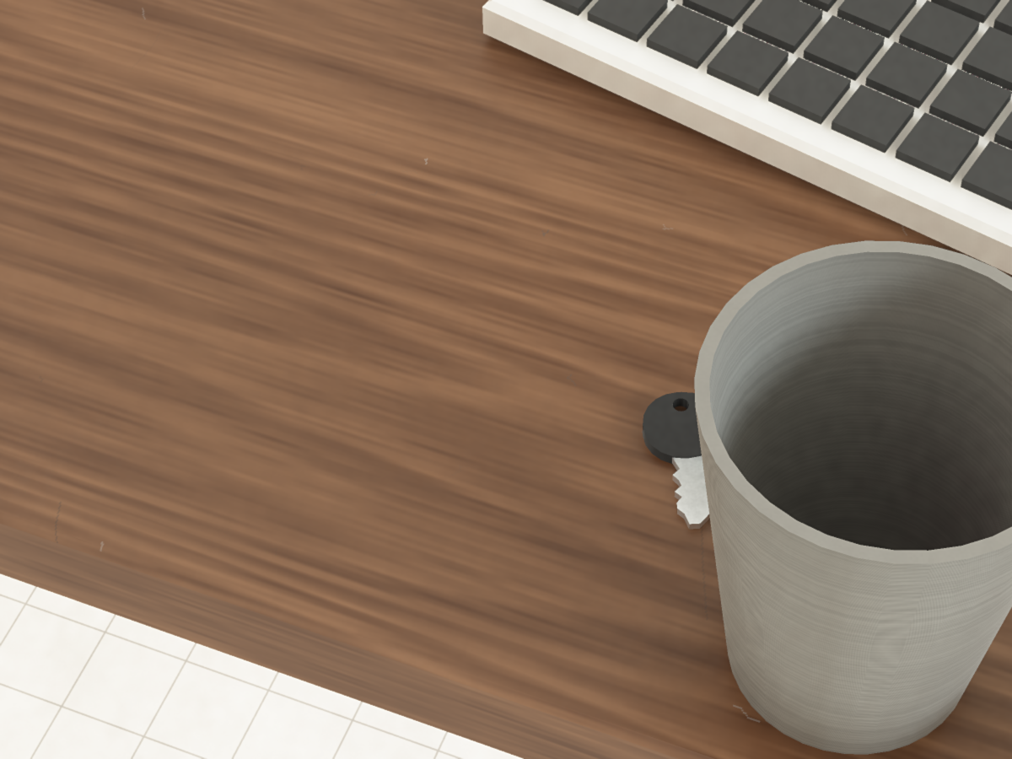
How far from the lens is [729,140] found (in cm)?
63.3

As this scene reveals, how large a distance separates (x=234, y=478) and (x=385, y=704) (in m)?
0.07

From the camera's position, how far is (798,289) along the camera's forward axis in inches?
19.28

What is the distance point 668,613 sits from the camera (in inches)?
21.60

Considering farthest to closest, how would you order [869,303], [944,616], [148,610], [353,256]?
[353,256], [148,610], [869,303], [944,616]

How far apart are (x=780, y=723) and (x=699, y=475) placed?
0.07m

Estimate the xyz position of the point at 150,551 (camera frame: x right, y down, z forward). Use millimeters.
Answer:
(-85, 41, 562)

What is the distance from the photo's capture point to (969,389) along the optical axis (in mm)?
505

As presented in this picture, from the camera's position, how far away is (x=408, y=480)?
0.57 m

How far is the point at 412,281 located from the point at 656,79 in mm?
88

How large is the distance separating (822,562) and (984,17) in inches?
9.66

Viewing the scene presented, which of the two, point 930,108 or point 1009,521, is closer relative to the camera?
point 1009,521

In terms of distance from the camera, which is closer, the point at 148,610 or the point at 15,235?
the point at 148,610

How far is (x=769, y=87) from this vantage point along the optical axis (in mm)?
631

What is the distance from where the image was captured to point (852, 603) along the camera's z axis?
459mm

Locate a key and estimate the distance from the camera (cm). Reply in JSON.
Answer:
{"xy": [679, 450], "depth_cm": 57.3}

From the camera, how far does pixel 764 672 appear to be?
510 millimetres

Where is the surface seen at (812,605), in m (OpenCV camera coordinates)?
(0.061, 0.045, 0.467)
